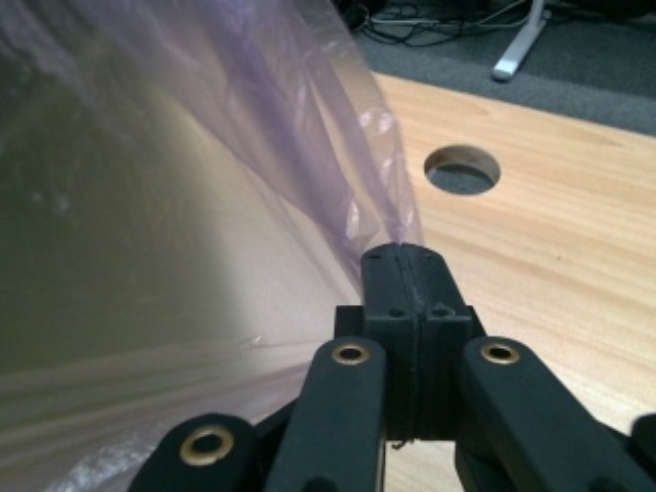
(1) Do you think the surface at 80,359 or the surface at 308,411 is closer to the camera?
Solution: The surface at 308,411, I think.
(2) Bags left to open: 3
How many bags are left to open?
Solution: There are 3 bags left to open.
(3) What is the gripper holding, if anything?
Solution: The gripper is pinching the edge of a thin, see-through purplish plastic sheet or bag.
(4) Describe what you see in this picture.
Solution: A black gripper pinches some thin, see-through purplish plastic above a light wooden desk with a round hole in it, with cables and a dark carpet in the background.
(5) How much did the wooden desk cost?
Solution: I can't tell the desk's price from the photo.
